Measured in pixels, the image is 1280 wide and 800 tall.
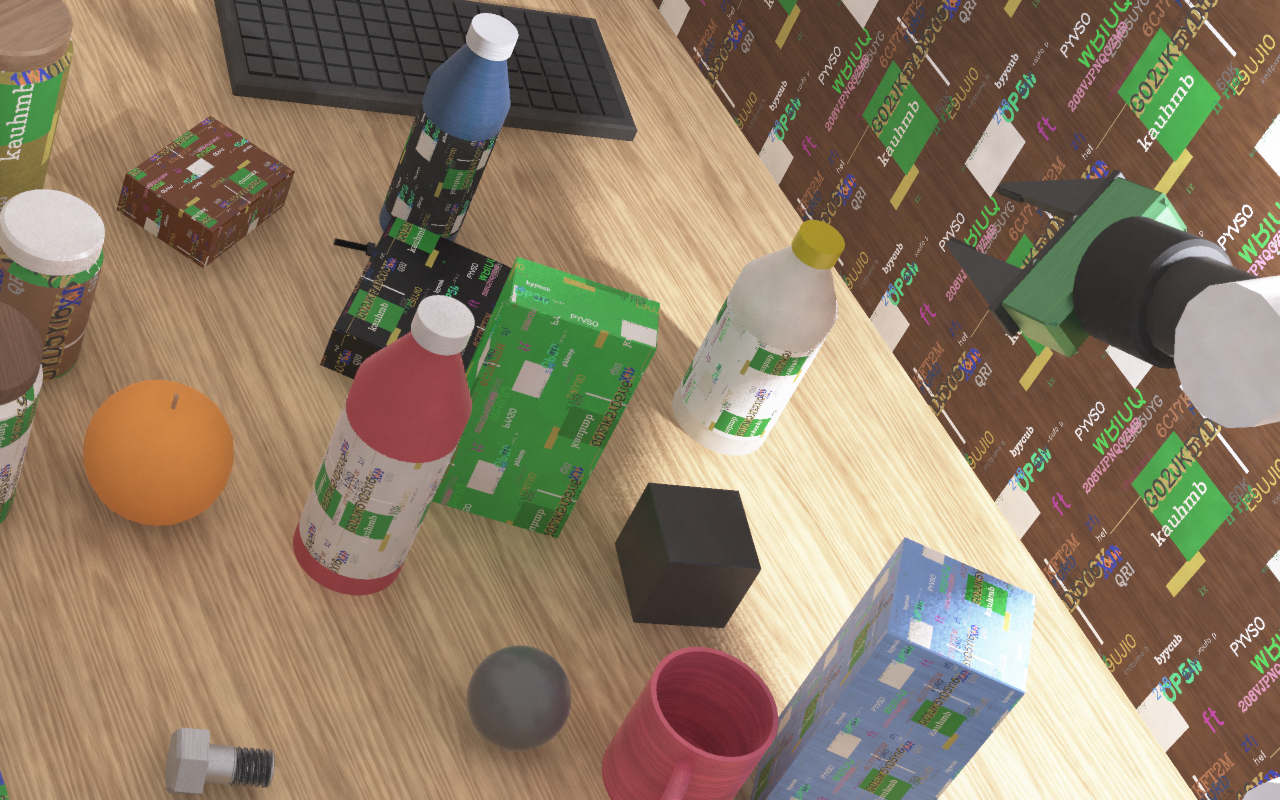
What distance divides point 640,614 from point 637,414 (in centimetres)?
17.4

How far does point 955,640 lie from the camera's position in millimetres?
1048

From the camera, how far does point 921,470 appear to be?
142.2cm

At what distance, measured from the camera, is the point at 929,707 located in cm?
106.3

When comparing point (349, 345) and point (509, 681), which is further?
point (349, 345)

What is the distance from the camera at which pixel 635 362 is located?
1.155m

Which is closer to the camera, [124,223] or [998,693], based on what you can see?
[998,693]

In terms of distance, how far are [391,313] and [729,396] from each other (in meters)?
0.219

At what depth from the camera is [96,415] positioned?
3.695 ft

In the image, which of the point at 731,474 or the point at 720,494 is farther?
the point at 731,474

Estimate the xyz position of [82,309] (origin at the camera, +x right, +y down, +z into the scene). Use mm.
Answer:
(-310, -50, 1165)

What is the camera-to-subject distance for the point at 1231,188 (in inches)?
48.38

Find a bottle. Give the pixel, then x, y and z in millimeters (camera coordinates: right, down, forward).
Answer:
(454, 131), at (-116, -169, 1316)

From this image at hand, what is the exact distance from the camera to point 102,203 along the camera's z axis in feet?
4.307

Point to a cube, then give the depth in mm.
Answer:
(687, 556), 1203 mm

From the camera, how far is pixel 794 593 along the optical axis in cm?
129.9

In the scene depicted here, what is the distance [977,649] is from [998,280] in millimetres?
241

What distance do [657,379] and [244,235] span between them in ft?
0.931

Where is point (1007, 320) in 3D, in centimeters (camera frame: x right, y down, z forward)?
(20.6, -4.5, 117.4)
